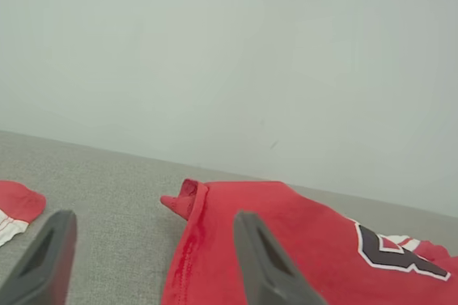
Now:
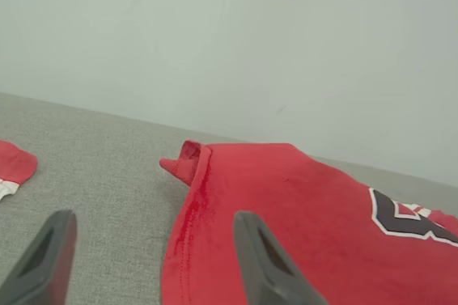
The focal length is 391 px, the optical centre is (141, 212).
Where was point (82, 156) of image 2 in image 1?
[87, 194]
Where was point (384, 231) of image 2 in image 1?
[370, 264]
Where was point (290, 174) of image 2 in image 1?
[281, 212]
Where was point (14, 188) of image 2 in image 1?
[24, 227]
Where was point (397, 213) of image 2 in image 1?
[382, 246]
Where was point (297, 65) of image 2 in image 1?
[288, 101]
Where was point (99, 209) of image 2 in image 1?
[104, 246]
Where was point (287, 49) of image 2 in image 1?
[278, 87]
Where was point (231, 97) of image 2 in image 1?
[226, 132]
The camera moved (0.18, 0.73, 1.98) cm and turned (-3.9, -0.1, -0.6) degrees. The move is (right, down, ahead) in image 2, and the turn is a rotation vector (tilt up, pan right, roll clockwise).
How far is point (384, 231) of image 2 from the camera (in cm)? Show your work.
Same point in image 1: (370, 264)
Lens distortion: small
Corrected for the turn = (370, 264) rotated by (3.9, 0.1, 0.6) degrees = (369, 240)
Disparity in x = 369 - 384 = -15 px
Pixels from centre = 369 - 141 = 228 px
Depth = (focal length * move right - pixels from centre * move ahead) / disparity = (391 * 0.18 - 228 * 1.98) / (-15) = (70.38 - 451.44) / (-15) = -381.06 / (-15) = 25.4 cm
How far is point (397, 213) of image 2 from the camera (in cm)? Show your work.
Same point in image 1: (382, 246)
Lens distortion: small
Corrected for the turn = (382, 246) rotated by (3.9, 0.1, 0.6) degrees = (382, 222)
Disparity in x = 382 - 397 = -15 px
Pixels from centre = 382 - 141 = 241 px
Depth = (focal length * move right - pixels from centre * move ahead) / disparity = (391 * 0.18 - 241 * 1.98) / (-15) = (70.38 - 477.18) / (-15) = -406.8 / (-15) = 27.1 cm
